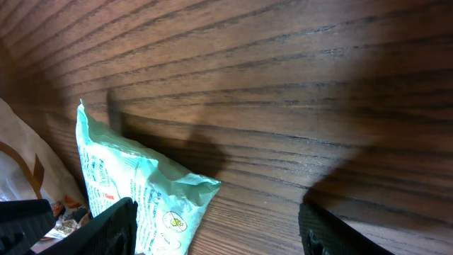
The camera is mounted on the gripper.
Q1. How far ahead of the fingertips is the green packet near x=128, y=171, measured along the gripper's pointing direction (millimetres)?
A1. 17 mm.

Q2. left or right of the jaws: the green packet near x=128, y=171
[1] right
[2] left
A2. [2]

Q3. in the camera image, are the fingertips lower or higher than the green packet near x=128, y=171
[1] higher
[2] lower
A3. [2]

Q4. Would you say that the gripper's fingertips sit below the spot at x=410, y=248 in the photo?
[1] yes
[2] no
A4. [2]

